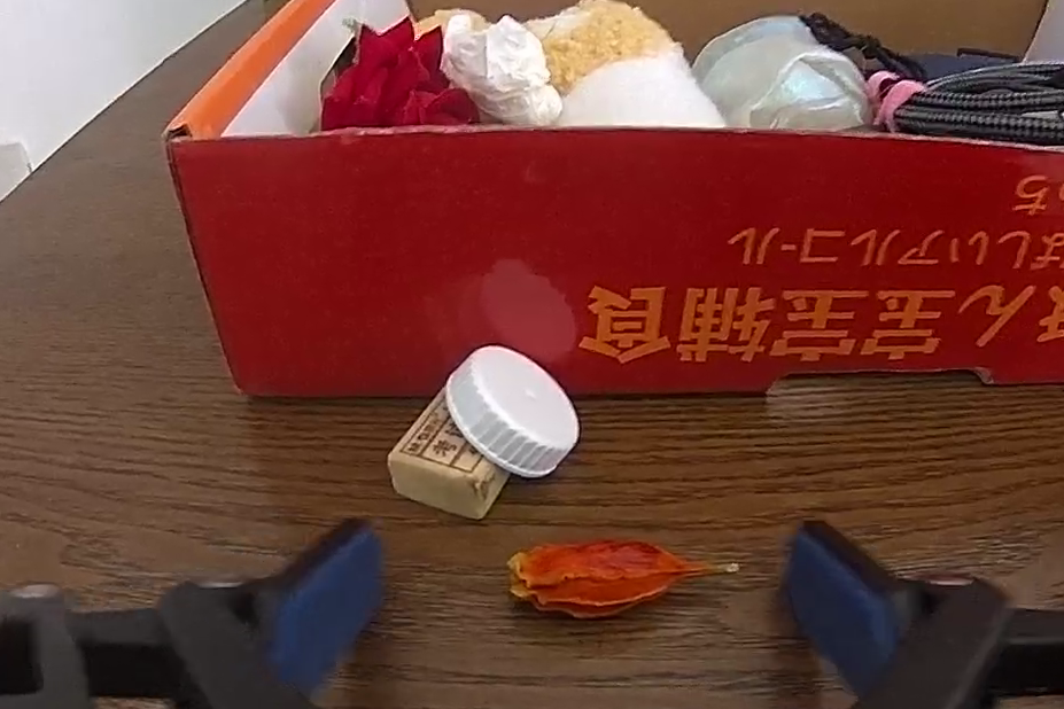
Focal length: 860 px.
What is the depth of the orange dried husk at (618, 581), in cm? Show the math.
Real size ≈ 1.4 cm
Edges: (615, 539), (621, 613)
Size in pixels = √((621 - 615)² + (613 - 539)²) = 74 px
Distance = focal length × real size / size in pixels = 860 × 1.4 / 74 = 16.3 cm
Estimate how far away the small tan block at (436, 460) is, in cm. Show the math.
Real size ≈ 2.4 cm
Edges: (405, 434), (492, 507)
Size in pixels = √((492 - 405)² + (507 - 434)²) = 114 px
Distance = focal length × real size / size in pixels = 860 × 2.4 / 114 = 18.1 cm
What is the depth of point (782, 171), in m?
0.164
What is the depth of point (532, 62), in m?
0.230
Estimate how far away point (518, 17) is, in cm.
36.5
